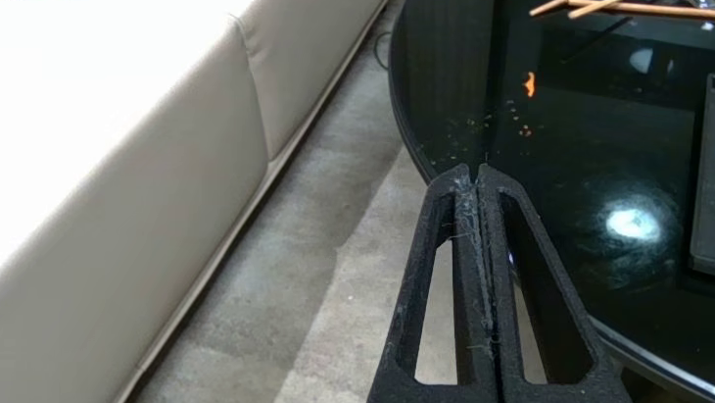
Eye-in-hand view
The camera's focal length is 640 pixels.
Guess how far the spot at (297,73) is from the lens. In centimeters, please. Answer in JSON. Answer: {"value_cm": 108.1}
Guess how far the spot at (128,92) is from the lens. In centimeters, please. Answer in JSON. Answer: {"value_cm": 74.0}
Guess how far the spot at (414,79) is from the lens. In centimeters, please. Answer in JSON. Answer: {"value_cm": 66.7}
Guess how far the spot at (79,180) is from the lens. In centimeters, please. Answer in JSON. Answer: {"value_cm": 64.9}
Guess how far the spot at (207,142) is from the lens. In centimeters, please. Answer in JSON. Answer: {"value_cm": 85.8}
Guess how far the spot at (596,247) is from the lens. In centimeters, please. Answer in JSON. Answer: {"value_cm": 47.6}
